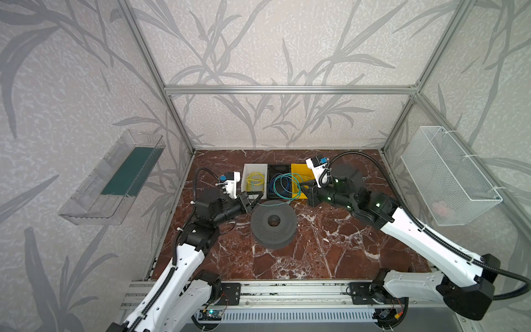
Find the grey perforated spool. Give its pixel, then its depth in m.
(274, 223), 0.927 m
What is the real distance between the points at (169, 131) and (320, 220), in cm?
88.1
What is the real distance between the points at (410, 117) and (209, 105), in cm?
104.4
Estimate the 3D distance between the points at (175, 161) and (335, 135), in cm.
92.4
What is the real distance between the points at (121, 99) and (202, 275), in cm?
68.4
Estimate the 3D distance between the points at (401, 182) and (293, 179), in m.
0.62
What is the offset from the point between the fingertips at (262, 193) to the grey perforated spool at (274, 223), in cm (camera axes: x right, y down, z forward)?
3.7, 16.5, 21.2
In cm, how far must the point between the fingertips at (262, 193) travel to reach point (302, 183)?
15.0
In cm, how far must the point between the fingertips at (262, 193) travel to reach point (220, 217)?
17.2
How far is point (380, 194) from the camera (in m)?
0.49
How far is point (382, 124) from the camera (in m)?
1.16
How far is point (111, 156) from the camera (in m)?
0.69
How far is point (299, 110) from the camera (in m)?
1.09
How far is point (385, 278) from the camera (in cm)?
64.9
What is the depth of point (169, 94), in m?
0.97
